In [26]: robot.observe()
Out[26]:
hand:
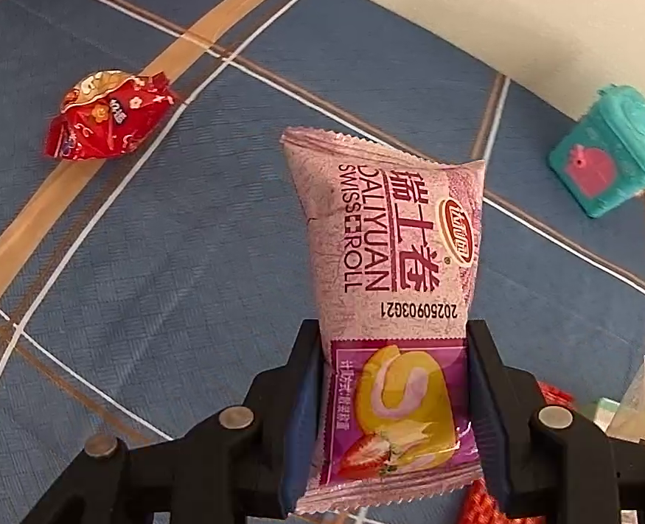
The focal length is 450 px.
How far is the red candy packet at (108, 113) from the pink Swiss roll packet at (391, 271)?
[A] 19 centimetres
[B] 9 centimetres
A
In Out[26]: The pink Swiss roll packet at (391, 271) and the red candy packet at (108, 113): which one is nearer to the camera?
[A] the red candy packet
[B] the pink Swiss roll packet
B
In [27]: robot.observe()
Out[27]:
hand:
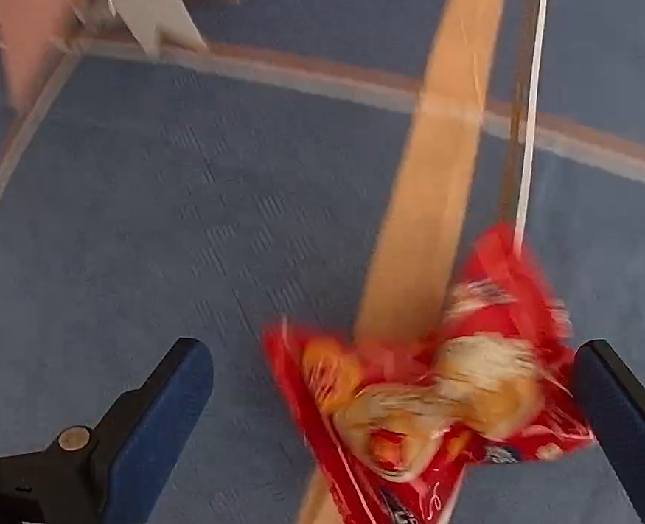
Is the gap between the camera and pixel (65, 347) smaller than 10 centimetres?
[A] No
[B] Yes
A
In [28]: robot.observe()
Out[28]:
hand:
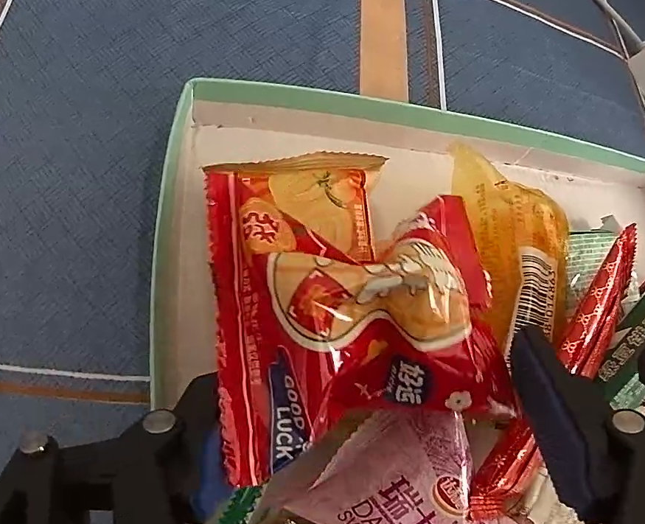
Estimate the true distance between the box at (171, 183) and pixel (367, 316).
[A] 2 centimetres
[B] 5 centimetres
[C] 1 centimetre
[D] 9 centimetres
D
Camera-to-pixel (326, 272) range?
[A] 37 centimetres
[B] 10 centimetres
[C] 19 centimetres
B
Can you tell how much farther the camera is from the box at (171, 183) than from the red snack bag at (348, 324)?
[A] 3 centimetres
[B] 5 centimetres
B
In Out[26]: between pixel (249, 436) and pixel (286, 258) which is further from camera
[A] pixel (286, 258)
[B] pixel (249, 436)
A
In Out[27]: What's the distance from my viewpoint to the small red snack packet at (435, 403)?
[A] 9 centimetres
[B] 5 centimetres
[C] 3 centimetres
A
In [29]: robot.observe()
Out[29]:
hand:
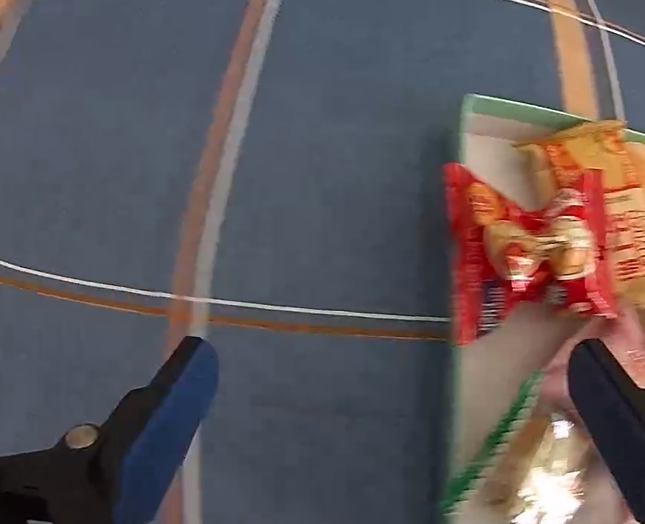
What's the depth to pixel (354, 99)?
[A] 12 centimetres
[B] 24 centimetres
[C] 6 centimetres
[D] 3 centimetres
B
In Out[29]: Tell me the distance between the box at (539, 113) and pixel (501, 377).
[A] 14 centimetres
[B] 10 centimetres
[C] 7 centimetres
A
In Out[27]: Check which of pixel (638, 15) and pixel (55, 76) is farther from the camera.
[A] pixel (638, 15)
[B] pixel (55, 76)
B
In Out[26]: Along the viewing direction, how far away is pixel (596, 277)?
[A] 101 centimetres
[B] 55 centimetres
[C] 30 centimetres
C
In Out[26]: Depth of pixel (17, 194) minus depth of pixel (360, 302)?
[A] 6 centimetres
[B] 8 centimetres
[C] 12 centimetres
C
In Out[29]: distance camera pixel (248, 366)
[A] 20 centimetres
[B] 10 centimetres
A
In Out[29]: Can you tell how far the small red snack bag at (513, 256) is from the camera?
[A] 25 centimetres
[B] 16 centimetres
B
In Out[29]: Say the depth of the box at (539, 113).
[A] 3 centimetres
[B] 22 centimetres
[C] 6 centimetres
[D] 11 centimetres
B
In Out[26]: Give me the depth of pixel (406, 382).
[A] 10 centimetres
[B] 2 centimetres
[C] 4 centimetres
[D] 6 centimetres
A
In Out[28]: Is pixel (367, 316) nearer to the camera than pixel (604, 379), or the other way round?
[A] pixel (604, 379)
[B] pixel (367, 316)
B
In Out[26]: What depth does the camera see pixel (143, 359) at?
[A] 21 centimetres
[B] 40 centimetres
A
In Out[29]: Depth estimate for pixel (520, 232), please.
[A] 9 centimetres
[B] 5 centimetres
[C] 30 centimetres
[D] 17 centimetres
D
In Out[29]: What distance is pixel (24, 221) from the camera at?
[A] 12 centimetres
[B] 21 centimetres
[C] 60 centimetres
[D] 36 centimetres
B
